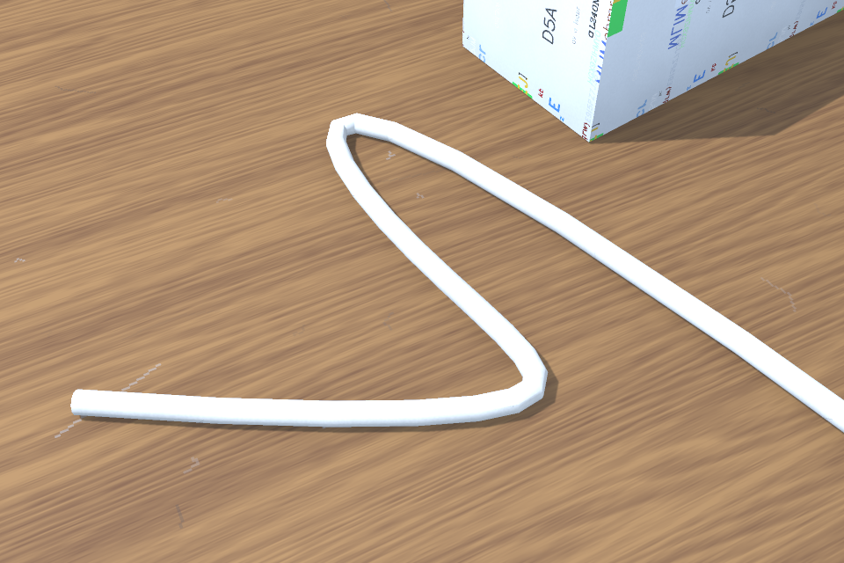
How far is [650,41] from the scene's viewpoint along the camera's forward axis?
0.940 ft

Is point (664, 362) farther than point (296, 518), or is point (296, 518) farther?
point (664, 362)

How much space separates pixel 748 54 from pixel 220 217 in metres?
0.196

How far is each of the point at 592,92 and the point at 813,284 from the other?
88 millimetres

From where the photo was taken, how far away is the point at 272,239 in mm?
274

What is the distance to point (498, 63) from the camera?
0.324 m

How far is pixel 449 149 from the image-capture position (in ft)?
0.953

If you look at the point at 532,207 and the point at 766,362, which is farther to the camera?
the point at 532,207

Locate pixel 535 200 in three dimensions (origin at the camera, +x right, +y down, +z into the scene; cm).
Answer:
(3.4, -2.4, 27.5)

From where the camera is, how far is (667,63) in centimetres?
30.1

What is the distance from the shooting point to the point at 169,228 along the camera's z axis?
0.910 ft

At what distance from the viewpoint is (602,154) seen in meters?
0.299

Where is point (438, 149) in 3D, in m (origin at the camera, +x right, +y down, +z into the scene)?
(0.005, -0.042, 0.291)

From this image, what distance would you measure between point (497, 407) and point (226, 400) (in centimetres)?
6.7

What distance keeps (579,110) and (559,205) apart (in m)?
0.036

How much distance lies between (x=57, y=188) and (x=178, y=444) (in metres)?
0.108

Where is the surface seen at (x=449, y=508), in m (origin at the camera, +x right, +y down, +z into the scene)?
(0.007, 0.053, 0.215)

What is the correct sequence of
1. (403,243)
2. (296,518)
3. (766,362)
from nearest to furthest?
(296,518), (766,362), (403,243)

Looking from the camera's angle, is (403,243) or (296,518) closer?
(296,518)

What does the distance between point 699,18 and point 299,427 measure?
0.183 metres

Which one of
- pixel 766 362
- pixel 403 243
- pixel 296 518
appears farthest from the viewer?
pixel 403 243

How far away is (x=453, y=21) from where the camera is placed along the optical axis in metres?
0.350

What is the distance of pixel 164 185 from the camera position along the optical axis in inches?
11.42
